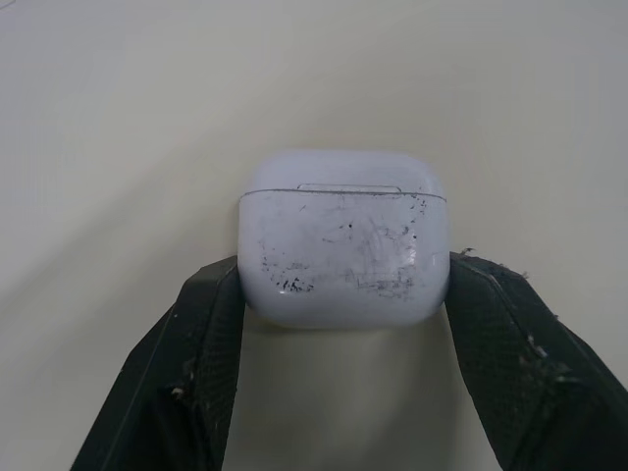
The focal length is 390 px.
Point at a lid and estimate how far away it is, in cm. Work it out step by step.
Pixel: (299, 169)
Opposite edges: (258, 170), (435, 175)
Span in pixels = sqrt((435 - 258)**2 + (175 - 170)**2) = 177 px
Actual span ~ 4.2 cm
Distance = focal length * actual span / span in pixels = 390 * 4.2 / 177 = 9.3 cm
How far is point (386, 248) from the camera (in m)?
0.083
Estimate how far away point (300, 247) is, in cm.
8.3
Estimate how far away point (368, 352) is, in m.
0.098
